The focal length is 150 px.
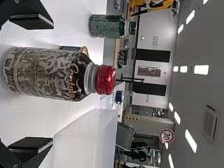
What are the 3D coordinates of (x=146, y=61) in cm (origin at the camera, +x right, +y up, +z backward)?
(225.3, 147.5, -965.2)

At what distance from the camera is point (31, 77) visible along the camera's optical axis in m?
0.183

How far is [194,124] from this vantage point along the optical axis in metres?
4.826

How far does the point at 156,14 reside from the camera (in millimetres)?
9204

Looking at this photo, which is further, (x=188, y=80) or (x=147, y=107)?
(x=147, y=107)

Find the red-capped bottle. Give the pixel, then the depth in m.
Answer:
[47,74], 0.177 m

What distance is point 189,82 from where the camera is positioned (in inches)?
237.50

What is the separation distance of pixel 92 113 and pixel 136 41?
9.717 m

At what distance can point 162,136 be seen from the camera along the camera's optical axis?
461.6 cm

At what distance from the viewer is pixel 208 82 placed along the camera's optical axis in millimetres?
4107

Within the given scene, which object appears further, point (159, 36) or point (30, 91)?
point (159, 36)

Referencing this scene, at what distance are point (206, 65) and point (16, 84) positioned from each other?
5.203m

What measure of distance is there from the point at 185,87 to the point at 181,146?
2577 mm

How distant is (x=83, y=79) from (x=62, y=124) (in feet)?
0.750

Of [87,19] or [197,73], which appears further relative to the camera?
[197,73]

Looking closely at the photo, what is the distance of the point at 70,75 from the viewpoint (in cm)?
16.9

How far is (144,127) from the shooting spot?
324.30 inches

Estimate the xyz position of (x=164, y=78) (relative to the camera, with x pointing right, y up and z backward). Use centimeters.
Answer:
(342.9, 38.5, -954.6)
